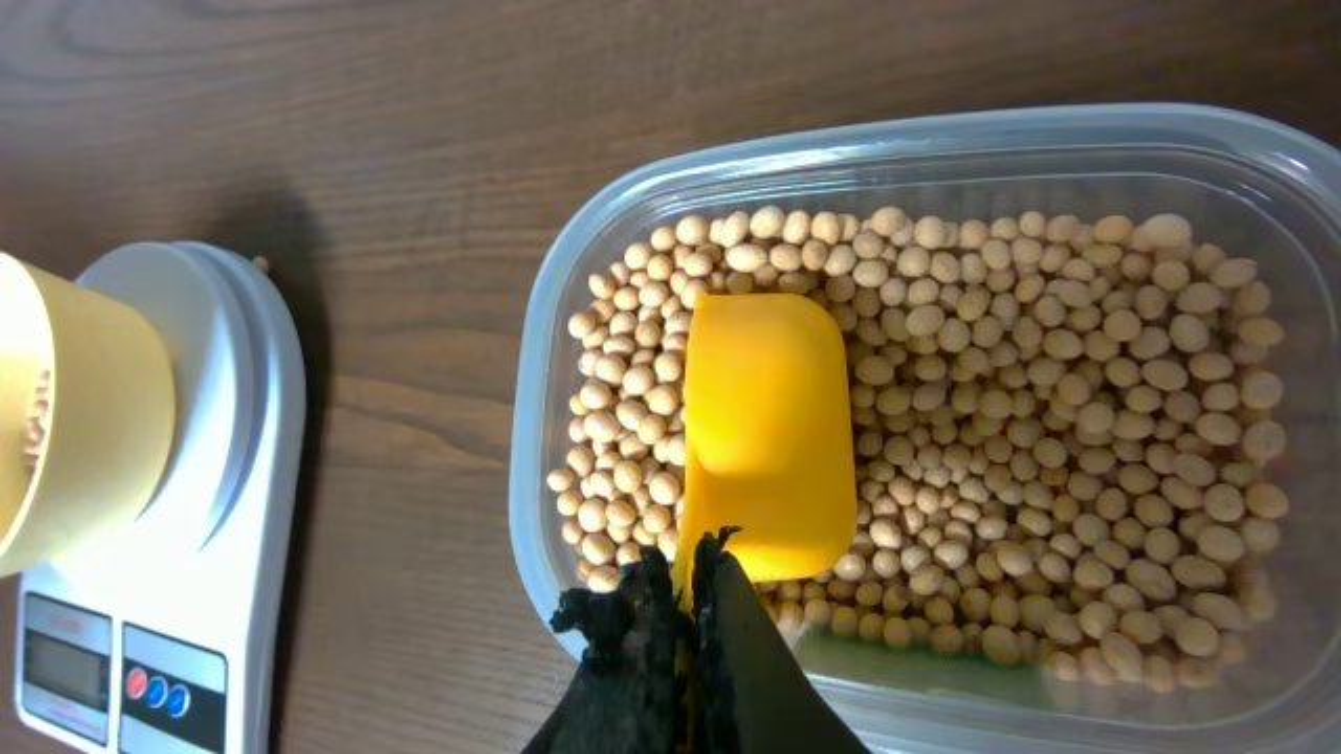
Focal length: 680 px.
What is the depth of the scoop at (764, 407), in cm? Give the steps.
True span ≈ 5.7 cm
Edges: (764, 294), (764, 579)
Span in the image = 579 - 294 = 285 px
Depth = focal length · true span / span in the image = 680 · 5.7 / 285 = 13.6 cm
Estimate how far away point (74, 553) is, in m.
0.25
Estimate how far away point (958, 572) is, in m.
0.15
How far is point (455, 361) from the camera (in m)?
0.26
